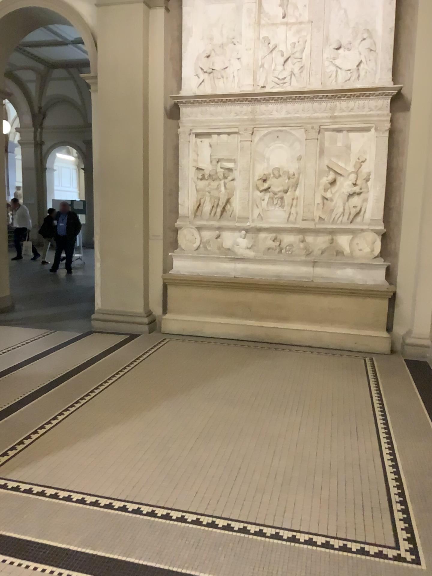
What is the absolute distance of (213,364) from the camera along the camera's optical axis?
4844 mm

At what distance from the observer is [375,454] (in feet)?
10.2

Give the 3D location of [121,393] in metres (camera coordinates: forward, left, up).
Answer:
(4.01, 0.80, -0.90)

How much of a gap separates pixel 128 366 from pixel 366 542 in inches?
114

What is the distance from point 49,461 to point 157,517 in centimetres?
88

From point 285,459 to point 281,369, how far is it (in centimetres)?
176

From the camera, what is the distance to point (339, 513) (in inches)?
98.5

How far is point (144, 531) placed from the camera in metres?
2.33

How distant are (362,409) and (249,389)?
95cm

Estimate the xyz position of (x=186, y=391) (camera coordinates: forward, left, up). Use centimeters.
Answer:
(413, 26, -90)

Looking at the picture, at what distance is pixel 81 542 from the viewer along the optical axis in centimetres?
224

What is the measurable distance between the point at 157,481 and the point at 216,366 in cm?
208

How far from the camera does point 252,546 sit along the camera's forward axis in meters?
2.25

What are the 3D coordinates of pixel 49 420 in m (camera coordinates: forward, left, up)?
(3.47, 1.21, -0.97)

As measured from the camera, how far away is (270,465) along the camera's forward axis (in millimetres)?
2955

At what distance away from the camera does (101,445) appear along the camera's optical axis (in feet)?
10.3

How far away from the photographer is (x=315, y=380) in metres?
4.45
